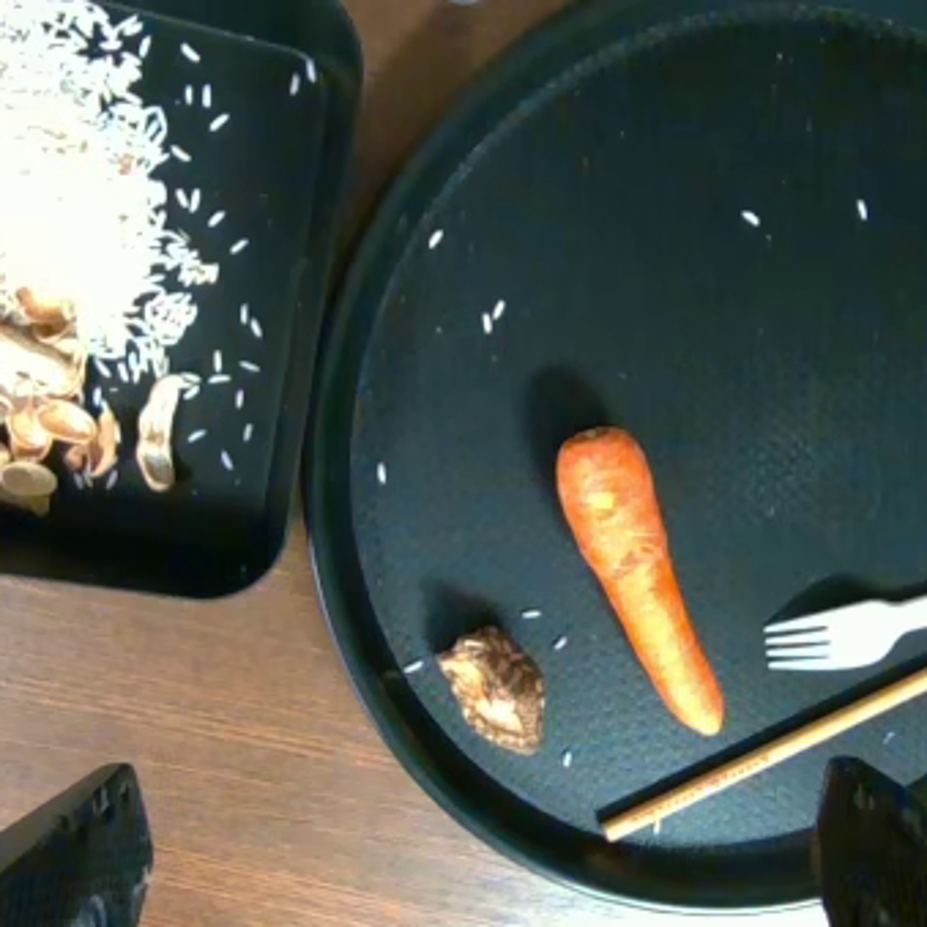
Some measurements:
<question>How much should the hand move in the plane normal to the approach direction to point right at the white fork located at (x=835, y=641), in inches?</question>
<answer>5.4 to the right and 5.3 down</answer>
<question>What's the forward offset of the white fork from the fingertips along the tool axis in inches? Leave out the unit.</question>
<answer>8.7</answer>
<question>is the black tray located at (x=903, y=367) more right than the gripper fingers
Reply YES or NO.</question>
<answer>YES</answer>
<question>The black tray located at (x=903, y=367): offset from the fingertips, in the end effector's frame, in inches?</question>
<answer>6.4 to the right, 1.4 down and 10.3 forward</answer>
